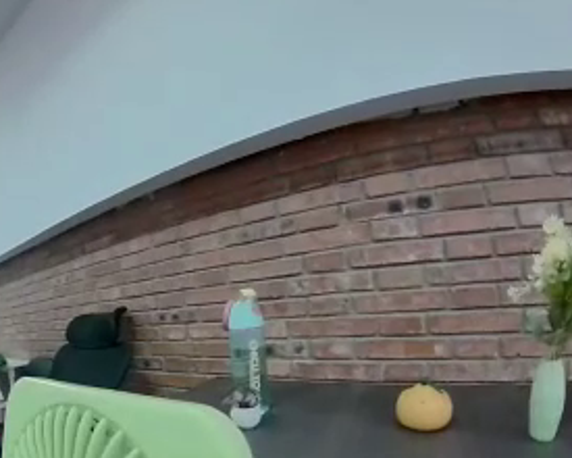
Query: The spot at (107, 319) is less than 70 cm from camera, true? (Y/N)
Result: N
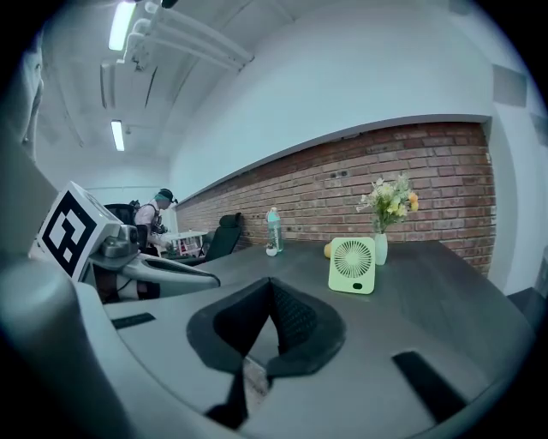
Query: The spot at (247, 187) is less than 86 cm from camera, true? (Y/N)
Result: N
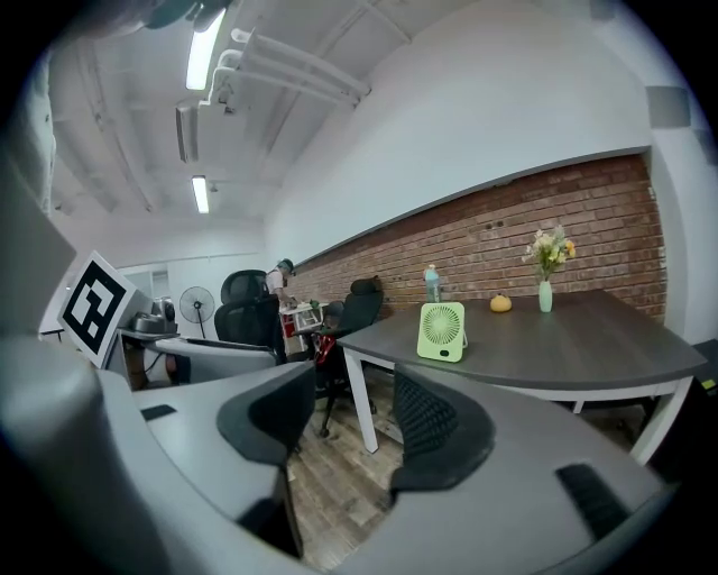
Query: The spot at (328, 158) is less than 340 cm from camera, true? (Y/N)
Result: Y
